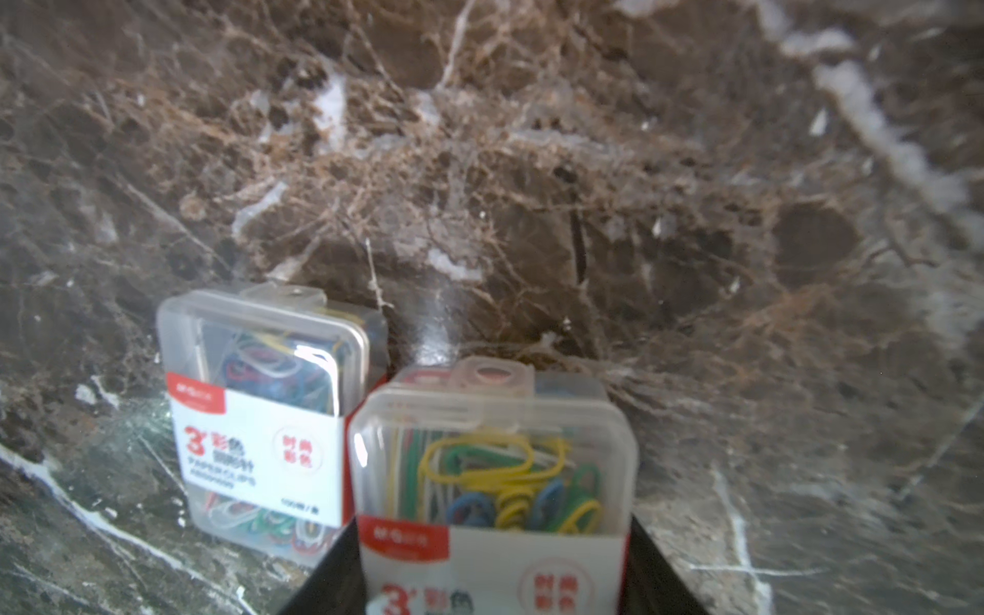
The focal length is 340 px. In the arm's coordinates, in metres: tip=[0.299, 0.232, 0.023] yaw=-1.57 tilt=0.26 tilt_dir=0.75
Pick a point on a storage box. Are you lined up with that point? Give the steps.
Storage box: pixel (507, 507)
Where the gripper would land: (499, 469)
Gap right in the image ≈ 0.008 m
Gap up in the image ≈ 0.027 m, ignoring height (the point only appears below the landing spot because of the viewpoint)
Image right, in the arm's axes = (cos(yaw), sin(yaw)) = (cos(-1.57), sin(-1.57)) = (0.001, -1.000)
Image up, in the arm's axes = (-sin(yaw), cos(yaw)) = (1.000, 0.001)
Move = gap right × image right + gap up × image up = 0.008 × (0.001, -1.000) + 0.027 × (1.000, 0.001) = (0.027, -0.008) m
Target = tip + move = (0.299, 0.232) + (0.027, -0.008) = (0.326, 0.224) m
Length of the move = √(0.027² + (-0.008)²) = 0.028 m
Lined up (within 0.02 m)? 0.028 ≥ 0.02, so no
